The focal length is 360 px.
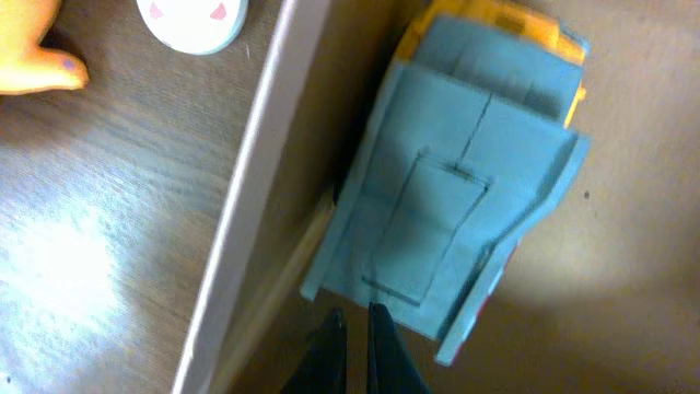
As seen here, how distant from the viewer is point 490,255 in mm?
97

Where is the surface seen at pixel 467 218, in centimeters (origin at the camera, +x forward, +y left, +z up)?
(9.4, -3.2, -0.6)

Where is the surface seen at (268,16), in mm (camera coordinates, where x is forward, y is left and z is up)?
(161, 36, 82)

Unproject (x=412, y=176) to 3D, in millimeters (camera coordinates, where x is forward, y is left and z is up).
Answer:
(92, -17, 5)

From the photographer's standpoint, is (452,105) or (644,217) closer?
(452,105)

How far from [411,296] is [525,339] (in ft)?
0.29

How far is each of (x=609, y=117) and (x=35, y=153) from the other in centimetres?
28.5

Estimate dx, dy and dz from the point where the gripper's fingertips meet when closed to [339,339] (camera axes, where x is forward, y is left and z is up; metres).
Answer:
(-0.021, 0.001, 0.005)

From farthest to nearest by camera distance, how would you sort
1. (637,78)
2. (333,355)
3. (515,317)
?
(515,317), (637,78), (333,355)

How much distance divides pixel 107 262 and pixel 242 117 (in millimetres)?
116

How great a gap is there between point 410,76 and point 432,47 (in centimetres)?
1.1

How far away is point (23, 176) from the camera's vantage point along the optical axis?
201 mm

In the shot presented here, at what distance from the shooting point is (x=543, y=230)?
151mm

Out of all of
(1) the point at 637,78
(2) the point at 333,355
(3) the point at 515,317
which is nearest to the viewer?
(2) the point at 333,355

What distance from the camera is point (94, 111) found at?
0.19 meters

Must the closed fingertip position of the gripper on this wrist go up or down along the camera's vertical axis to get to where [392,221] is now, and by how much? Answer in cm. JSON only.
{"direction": "up", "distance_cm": 2.8}

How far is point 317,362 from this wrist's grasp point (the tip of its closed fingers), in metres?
0.03

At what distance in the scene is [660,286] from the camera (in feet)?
0.48

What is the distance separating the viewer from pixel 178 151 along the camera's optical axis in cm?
17.9

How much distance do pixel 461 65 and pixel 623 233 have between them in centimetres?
11.6

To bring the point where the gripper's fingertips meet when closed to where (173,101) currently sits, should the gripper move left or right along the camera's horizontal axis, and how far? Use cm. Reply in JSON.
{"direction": "left", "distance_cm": 8.6}

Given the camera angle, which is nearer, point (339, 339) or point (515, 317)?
point (339, 339)

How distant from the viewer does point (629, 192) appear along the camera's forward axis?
14.3 cm

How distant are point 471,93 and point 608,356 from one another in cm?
14.5

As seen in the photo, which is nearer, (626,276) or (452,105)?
(452,105)

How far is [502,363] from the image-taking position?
0.531 ft

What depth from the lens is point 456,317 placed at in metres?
0.10
